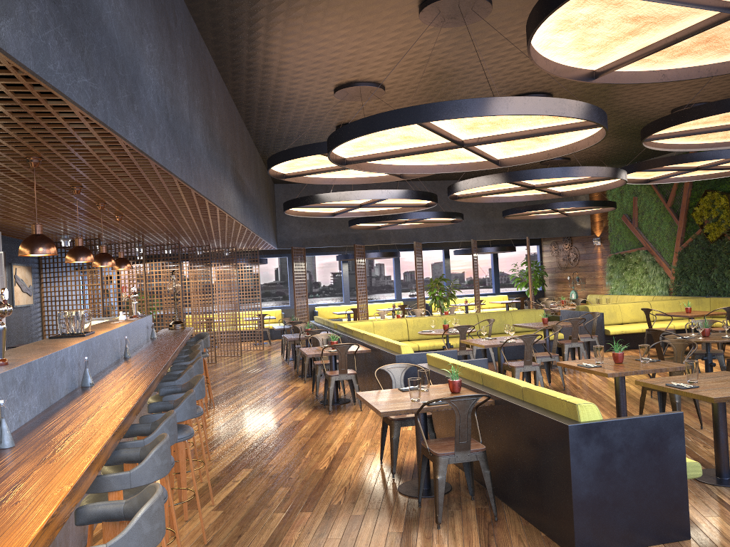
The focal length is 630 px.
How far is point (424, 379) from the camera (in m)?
5.314
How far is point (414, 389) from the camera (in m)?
4.904
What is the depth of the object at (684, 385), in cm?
499.2
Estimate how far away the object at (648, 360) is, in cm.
636.6
